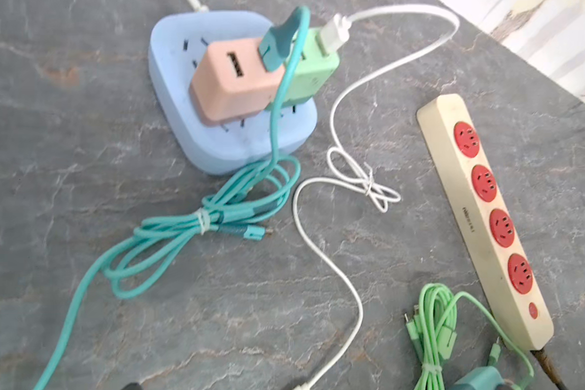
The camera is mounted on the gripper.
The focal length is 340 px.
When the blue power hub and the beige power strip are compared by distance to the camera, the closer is the blue power hub.
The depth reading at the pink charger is 16.5 cm.
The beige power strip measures 5.1 cm across.
